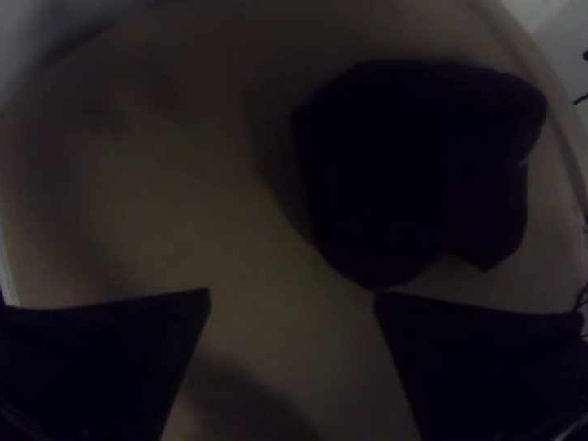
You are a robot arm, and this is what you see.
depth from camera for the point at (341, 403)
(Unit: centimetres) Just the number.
24.6
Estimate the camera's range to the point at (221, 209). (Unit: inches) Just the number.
10.4
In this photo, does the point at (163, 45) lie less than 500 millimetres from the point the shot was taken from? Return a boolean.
True
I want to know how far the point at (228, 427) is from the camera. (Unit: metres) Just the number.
0.226
